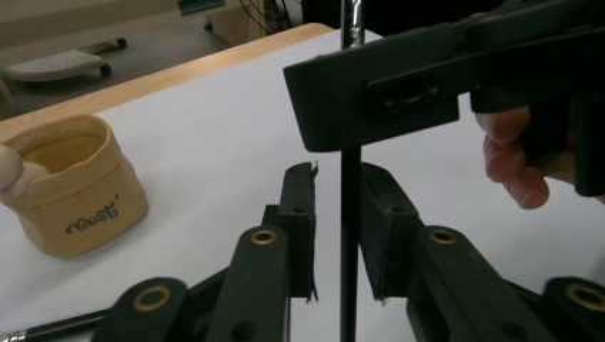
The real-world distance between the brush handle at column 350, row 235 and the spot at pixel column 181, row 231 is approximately 194 mm.
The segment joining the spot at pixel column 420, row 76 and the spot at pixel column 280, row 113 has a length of 308 mm.
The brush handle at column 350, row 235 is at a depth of 95 mm.
